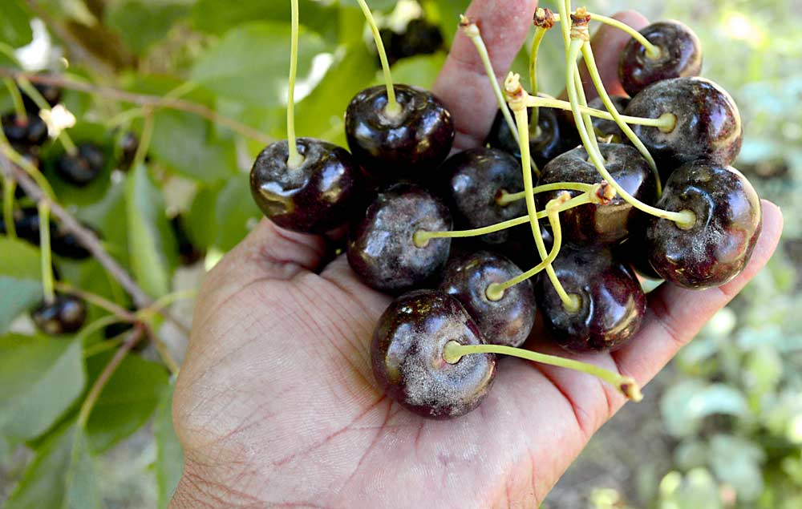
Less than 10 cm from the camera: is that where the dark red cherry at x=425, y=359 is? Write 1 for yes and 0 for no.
0
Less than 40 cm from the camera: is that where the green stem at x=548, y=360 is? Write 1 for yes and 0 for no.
1
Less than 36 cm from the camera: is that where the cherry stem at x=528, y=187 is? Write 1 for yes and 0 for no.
1
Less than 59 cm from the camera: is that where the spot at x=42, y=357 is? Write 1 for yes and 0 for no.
1
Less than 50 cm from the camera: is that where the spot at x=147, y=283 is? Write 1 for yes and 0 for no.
1
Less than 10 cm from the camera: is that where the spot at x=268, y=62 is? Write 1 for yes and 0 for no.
0
